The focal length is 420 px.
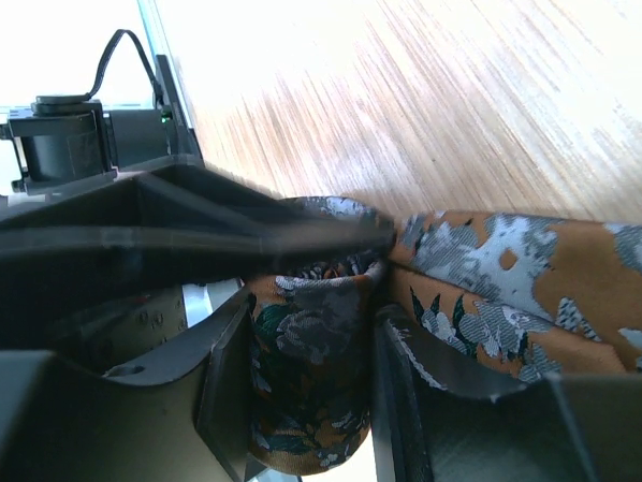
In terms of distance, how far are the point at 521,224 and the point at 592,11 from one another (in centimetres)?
4.1

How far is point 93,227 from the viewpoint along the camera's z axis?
4.33 inches

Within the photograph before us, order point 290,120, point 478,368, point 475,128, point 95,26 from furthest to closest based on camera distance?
point 95,26 > point 290,120 > point 475,128 > point 478,368

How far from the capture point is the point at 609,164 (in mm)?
77

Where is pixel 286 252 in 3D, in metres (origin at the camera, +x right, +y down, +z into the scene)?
(-0.009, 0.003, 0.114)

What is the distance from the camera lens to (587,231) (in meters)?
0.077

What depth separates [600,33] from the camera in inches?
2.94

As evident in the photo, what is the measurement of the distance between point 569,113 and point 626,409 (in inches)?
2.64

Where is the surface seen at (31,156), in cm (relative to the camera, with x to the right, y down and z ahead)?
(-25.1, -7.4, 36.1)

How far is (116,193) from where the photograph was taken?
12.0cm

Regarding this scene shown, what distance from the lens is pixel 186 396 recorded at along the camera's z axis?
0.109ft

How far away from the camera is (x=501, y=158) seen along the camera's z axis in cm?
9.7

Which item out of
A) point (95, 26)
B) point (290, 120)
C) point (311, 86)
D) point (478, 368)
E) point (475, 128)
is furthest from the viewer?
point (95, 26)

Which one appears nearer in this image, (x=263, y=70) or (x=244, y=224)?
(x=244, y=224)

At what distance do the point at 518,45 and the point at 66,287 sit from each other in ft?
0.349

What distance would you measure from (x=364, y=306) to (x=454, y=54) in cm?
6.9

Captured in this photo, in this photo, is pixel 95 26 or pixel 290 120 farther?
pixel 95 26

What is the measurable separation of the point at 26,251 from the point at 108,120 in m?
0.379

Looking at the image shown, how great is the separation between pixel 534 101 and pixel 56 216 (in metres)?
0.110

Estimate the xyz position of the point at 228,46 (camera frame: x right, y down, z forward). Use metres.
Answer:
(-0.059, -0.124, 0.269)

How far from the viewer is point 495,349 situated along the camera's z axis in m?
0.092

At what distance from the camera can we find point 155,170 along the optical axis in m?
0.138
